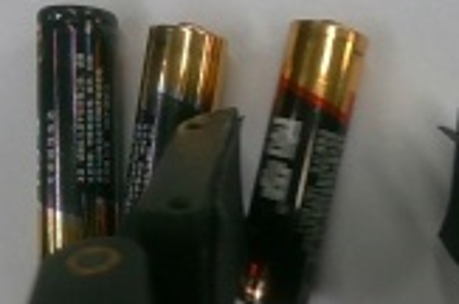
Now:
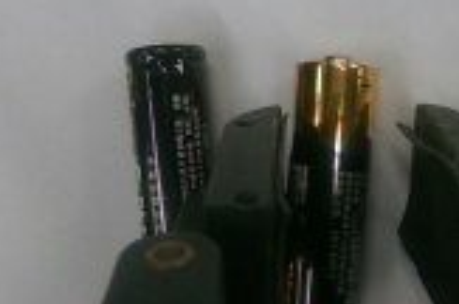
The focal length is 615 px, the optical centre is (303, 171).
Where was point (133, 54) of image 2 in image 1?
[44, 12]
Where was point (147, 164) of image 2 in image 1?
[47, 118]
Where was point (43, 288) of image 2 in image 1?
out of view
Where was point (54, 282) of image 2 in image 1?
out of view
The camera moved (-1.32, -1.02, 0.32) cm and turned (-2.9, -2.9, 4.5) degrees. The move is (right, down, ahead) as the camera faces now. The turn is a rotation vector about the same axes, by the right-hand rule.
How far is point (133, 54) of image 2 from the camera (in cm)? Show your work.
In image 1: (44, 12)
Lens distortion: small
Without the rotation = (44, 12) rotated by (2.9, 2.9, -4.5) degrees = (64, 2)
Parallax in x = 64 − 133 = -69 px
Pixels from centre = 64 − 303 = -239 px
Depth = (focal length × move right − pixels from centre × move ahead) ÷ parallax = (615 × (-1.32) − (-239) × 0.32) ÷ (-69) = (-811.8 − (-76.48)) ÷ (-69) = -735.32 ÷ (-69) = 10.7 cm
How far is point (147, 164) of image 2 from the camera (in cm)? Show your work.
In image 1: (47, 118)
Lens distortion: small
Without the rotation = (47, 118) rotated by (2.9, 2.9, -4.5) degrees = (77, 107)
Parallax in x = 77 − 147 = -70 px
Pixels from centre = 77 − 303 = -226 px
Depth = (focal length × move right − pixels from centre × move ahead) ÷ parallax = (615 × (-1.32) − (-226) × 0.32) ÷ (-70) = (-811.8 − (-72.32)) ÷ (-70) = -739.48 ÷ (-70) = 10.6 cm
